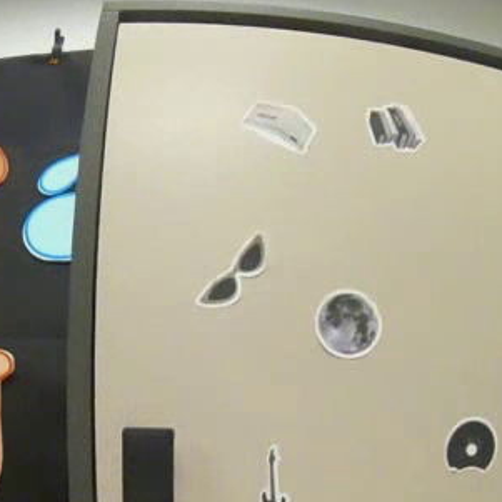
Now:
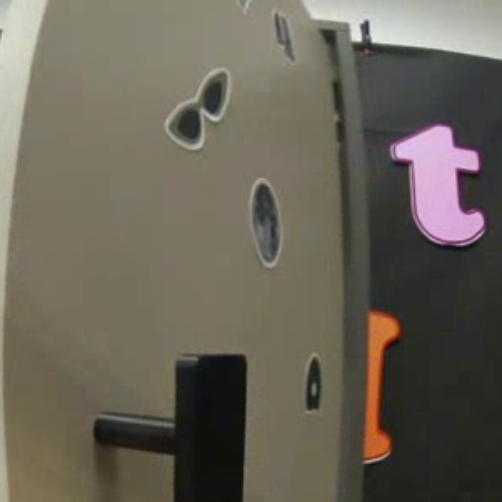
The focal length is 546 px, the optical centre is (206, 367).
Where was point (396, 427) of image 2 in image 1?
hidden
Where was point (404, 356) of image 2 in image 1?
hidden
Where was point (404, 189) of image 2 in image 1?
hidden
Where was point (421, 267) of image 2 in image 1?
hidden
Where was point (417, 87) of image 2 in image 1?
hidden
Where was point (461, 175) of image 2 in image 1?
out of view
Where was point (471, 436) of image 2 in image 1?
out of view
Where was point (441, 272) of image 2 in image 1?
out of view
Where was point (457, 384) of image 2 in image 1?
out of view
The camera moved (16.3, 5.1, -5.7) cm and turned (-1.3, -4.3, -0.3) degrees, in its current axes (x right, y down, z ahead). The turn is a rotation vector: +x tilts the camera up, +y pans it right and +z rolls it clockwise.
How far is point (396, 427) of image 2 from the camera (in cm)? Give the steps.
Same point in image 1: hidden, so can't triangulate
Depth by eye ~ 90.0 cm
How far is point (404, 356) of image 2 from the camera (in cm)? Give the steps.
Same point in image 1: hidden, so can't triangulate
Depth by eye ~ 90.1 cm
